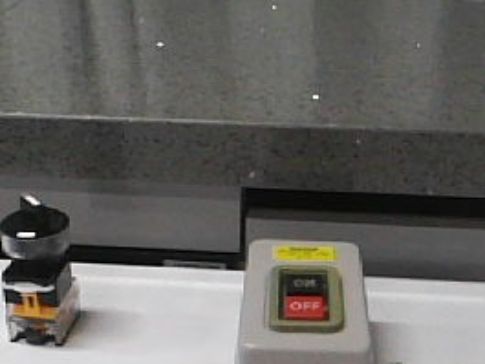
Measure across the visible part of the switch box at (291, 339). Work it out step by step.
True size ~ 5.5 cm
Endpoints: (239, 338), (369, 342)
Size in the image = sqrt((369 - 239)**2 + (342 - 338)**2) = 130 px
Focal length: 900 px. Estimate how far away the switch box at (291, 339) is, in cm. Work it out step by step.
Distance from the camera = focal length * true size / size in the image = 900 * 5.5 / 130 = 38.1 cm
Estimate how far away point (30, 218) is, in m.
0.454
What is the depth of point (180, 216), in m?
0.545
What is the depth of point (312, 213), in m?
0.533
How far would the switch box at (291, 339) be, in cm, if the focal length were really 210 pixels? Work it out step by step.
Distance from the camera = focal length * true size / size in the image = 210 * 5.5 / 130 = 8.9 cm
